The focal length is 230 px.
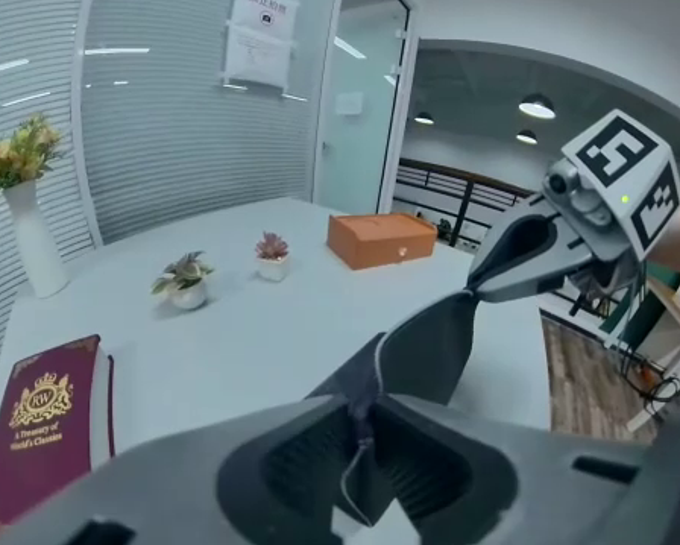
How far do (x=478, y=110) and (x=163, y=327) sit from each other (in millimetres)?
6552

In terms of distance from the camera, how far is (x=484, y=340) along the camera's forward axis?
31.8 centimetres

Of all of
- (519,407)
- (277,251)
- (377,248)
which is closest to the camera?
(519,407)

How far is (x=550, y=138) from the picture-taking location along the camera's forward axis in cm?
356.8

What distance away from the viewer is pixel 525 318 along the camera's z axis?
1.226 ft

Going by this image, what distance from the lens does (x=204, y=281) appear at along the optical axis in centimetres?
34.0

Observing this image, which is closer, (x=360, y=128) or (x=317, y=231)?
(x=317, y=231)

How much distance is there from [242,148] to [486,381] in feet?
3.86

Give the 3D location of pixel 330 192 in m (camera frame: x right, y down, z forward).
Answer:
(-0.115, -0.871, 2.412)

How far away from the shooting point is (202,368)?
0.25 meters

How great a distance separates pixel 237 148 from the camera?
92.0 centimetres

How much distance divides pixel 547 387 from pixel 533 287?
226 mm

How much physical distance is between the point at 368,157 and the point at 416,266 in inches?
74.45

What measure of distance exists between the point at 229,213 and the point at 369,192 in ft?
5.52

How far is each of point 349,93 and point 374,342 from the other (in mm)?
2412

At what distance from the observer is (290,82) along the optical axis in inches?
37.81

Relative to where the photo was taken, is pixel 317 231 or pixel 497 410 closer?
pixel 497 410

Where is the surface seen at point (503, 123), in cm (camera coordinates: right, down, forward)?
(372.2, -357.0, 405.6)

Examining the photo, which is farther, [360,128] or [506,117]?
[506,117]

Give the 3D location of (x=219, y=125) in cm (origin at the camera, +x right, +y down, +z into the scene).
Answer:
(-50.5, -60.5, 81.0)

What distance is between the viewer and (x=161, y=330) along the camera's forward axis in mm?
291

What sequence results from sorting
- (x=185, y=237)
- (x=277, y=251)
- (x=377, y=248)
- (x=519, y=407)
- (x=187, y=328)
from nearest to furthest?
(x=519, y=407)
(x=187, y=328)
(x=277, y=251)
(x=377, y=248)
(x=185, y=237)

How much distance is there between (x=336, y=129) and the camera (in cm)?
211.7
